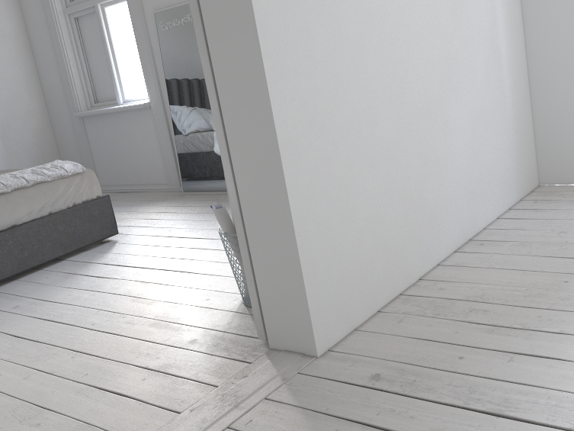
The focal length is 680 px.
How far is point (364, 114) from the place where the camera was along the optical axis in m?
2.59

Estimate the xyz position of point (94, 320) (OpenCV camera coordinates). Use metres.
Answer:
(-0.90, 0.49, 3.16)

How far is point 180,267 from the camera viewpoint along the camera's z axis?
3.74m

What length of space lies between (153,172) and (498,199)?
3570mm

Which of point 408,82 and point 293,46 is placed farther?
point 408,82

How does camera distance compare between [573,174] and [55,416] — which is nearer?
[55,416]

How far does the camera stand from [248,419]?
206cm

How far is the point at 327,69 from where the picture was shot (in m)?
2.40

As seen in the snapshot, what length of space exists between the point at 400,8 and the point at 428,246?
1026 millimetres

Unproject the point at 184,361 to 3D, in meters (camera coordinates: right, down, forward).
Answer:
(-0.38, 0.55, 2.54)

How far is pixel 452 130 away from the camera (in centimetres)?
316

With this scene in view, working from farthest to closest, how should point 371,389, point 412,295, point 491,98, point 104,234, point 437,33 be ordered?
point 104,234, point 491,98, point 437,33, point 412,295, point 371,389

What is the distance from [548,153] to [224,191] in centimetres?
260

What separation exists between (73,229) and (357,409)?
2922 mm

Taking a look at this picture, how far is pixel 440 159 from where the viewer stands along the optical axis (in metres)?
3.07

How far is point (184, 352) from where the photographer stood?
8.60 feet

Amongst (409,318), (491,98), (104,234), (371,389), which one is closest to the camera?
(371,389)

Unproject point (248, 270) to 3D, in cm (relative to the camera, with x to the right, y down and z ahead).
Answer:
(-14, 20, 248)

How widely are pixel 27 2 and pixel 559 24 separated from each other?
5156 millimetres

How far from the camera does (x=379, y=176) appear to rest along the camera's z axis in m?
2.67

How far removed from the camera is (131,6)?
226 inches

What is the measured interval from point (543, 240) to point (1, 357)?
2475mm

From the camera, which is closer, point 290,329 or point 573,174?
point 290,329
